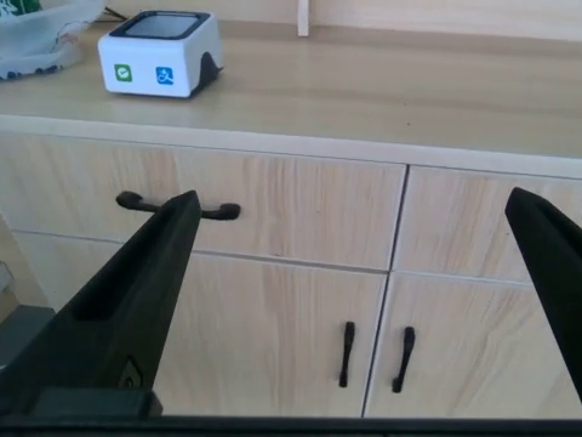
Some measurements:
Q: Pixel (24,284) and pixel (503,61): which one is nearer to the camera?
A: Pixel (503,61)
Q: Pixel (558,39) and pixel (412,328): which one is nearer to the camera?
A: Pixel (412,328)
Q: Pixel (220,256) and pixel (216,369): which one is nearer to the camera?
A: Pixel (220,256)
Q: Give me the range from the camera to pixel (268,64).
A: 53.6 cm
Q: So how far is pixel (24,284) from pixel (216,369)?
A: 113.4 cm
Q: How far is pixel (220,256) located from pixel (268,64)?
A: 26.2 cm
